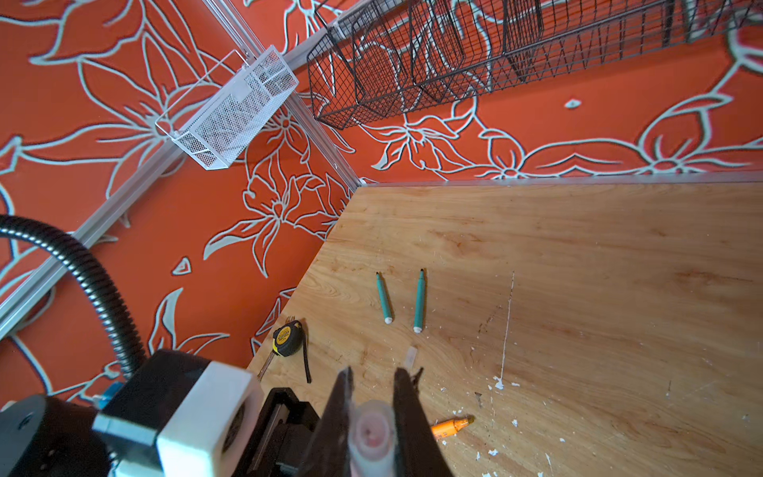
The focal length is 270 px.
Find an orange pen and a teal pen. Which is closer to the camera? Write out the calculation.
Orange pen: pixel (443, 429), depth ≈ 37.5 cm
Teal pen: pixel (380, 284), depth ≈ 59.4 cm
Comparison: 37.5 < 59.4
Answer: orange pen
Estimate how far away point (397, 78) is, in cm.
54.1
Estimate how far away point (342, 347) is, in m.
0.564
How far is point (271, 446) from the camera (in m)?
0.151
